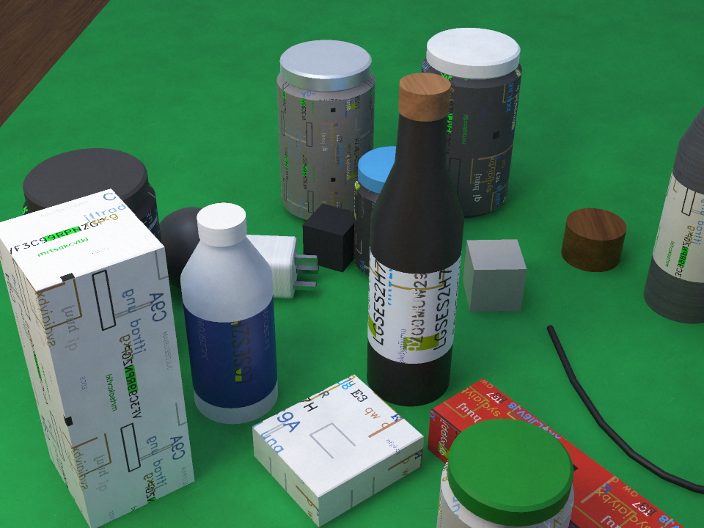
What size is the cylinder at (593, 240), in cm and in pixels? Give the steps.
True size: about 4.8 cm
Endpoints: (564, 235), (623, 245)
Size in pixels = sqrt((623 - 564)^2 + (245 - 235)^2) = 60 px
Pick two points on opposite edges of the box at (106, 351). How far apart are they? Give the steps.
True size: about 19.5 cm
Endpoints: (69, 201), (145, 504)
Size in pixels = sqrt((145 - 69)^2 + (504 - 201)^2) = 312 px
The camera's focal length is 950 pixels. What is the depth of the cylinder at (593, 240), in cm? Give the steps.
Depth = focal length * true size / size in pixels = 950 * 4.8 / 60 = 76.0 cm
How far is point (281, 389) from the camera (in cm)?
68.0
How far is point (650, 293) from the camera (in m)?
0.756
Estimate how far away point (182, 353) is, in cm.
71.0
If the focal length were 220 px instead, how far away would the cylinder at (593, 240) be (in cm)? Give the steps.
Depth = focal length * true size / size in pixels = 220 * 4.8 / 60 = 17.6 cm
